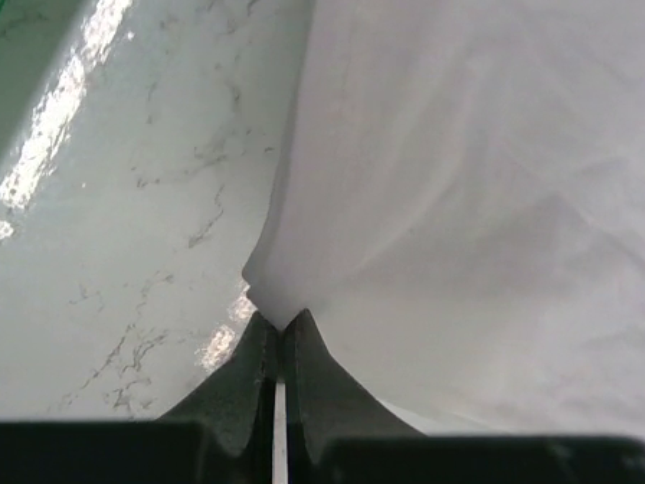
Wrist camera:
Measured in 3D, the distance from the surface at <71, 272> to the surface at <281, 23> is 0.126m.
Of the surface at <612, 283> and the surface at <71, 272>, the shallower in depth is the surface at <71, 272>.
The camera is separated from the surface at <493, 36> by 0.219m.
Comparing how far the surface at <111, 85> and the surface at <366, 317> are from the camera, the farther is the surface at <366, 317>.
